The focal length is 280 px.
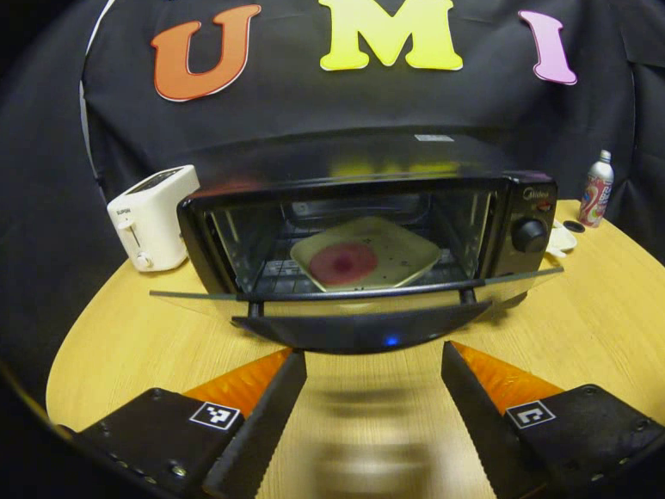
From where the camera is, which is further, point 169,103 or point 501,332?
point 169,103

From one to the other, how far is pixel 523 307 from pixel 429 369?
14.4cm

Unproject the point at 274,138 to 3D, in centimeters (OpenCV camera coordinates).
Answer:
(-13.9, -27.6, 55.8)

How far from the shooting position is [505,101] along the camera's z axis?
464 mm

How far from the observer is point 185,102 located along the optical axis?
1.654 feet

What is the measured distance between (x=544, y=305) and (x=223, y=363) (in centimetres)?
37.8

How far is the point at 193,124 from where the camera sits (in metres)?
0.534

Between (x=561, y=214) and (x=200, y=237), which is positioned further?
(x=561, y=214)

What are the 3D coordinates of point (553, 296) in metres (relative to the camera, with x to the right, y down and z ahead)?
(0.271, 0.073, 0.257)

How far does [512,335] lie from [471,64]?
0.635 m

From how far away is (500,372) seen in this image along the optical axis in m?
0.096

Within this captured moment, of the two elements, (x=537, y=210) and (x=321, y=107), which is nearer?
(x=537, y=210)

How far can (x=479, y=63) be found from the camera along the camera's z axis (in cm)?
42.5

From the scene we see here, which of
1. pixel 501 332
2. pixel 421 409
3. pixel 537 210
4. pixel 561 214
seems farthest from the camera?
pixel 561 214

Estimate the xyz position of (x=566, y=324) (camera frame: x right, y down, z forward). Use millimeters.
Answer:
(259, 105, 217)

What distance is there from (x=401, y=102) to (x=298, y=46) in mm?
282

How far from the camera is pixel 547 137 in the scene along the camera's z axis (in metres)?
0.485

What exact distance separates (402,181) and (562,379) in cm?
26.2

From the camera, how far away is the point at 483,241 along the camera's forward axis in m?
0.204

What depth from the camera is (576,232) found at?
35.4 cm

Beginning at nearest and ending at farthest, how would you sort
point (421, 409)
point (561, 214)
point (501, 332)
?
point (421, 409) → point (501, 332) → point (561, 214)

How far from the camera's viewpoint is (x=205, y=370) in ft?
0.833

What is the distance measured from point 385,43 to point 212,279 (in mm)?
613
